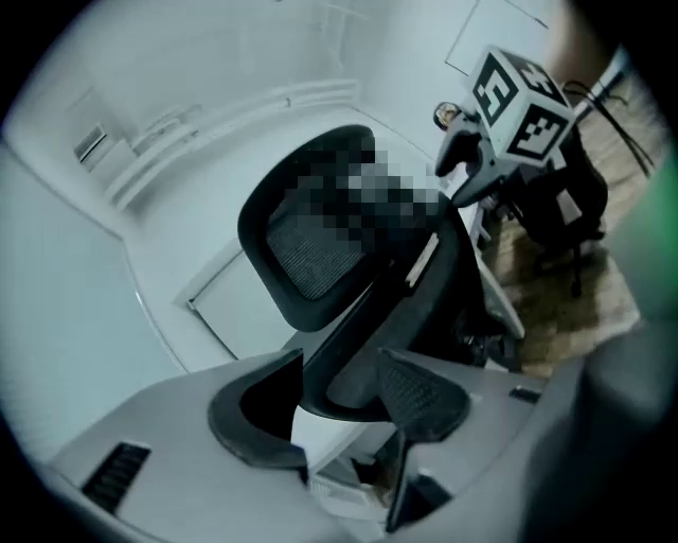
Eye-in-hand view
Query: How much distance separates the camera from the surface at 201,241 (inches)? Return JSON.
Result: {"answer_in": 40.7}
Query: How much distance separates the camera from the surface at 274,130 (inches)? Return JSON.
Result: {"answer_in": 61.6}
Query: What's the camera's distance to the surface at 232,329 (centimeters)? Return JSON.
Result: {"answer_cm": 104.6}
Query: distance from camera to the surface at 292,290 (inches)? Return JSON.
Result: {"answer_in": 7.9}
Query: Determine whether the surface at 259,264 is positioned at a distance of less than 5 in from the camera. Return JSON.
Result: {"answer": false}
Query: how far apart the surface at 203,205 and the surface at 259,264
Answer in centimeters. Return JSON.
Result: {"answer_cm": 156.4}
